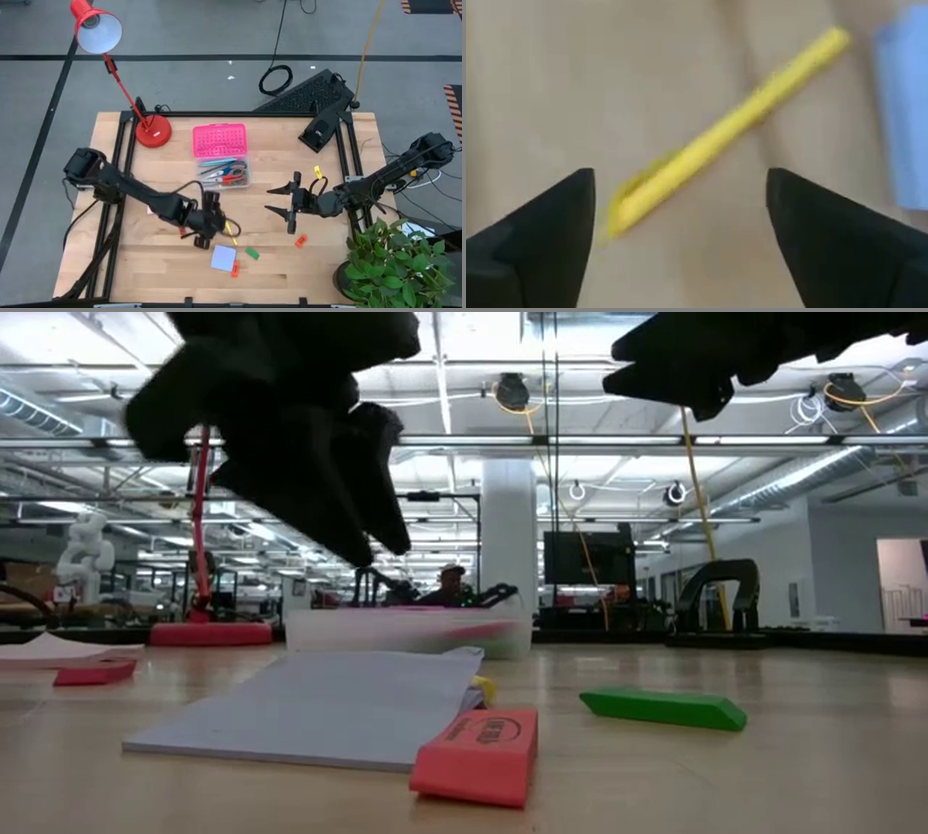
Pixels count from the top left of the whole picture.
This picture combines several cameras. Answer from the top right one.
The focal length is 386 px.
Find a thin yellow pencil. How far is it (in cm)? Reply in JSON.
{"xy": [727, 129], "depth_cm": 17.2}
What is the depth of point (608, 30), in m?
0.204
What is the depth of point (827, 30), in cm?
17.2
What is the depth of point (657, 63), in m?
0.193
